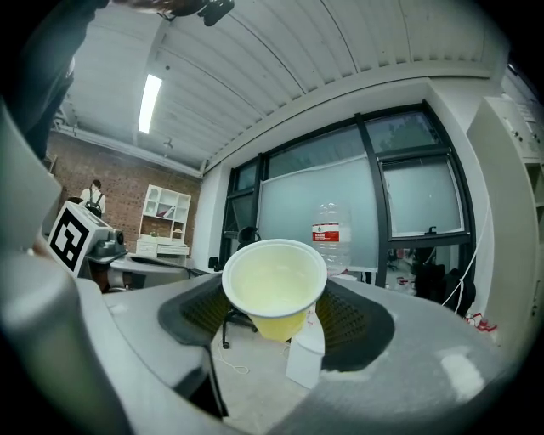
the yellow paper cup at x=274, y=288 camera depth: 10 cm
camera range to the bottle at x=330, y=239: 64 cm
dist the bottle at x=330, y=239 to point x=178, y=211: 316 cm
